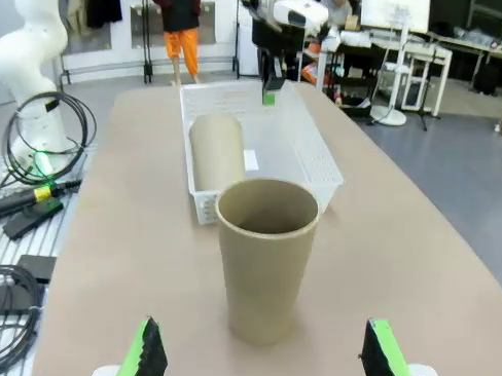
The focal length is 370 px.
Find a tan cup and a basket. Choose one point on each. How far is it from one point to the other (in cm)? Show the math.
Tan cup: pixel (267, 216), depth ≈ 34.9 cm
Basket: pixel (286, 148), depth ≈ 69.4 cm
Gap in the image plane ≈ 13.5 cm
Depth gap = 69.4 - 34.9 = 34.5 cm
Distance = sqrt(gap in the image plane^2 + depth gap^2) = sqrt(13.5^2 + 34.5^2) = 37.0 cm
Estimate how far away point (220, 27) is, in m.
3.828
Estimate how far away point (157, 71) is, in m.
3.991
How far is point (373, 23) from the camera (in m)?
2.776
